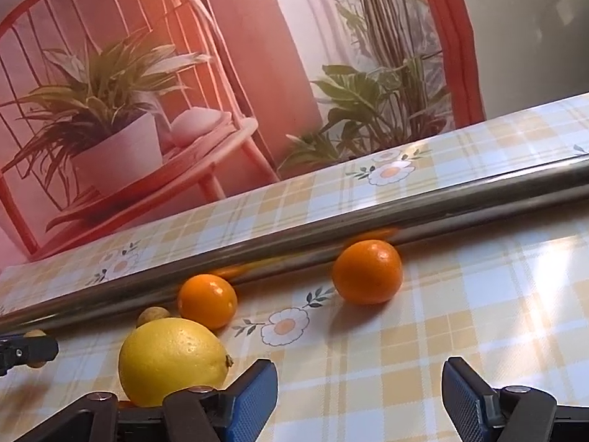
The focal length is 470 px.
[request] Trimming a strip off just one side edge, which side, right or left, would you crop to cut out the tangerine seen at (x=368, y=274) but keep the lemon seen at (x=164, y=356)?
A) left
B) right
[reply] B)
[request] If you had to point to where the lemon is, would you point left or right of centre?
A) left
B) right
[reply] A)
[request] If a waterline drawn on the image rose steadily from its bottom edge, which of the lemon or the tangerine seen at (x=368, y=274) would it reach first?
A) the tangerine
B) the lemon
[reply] B)
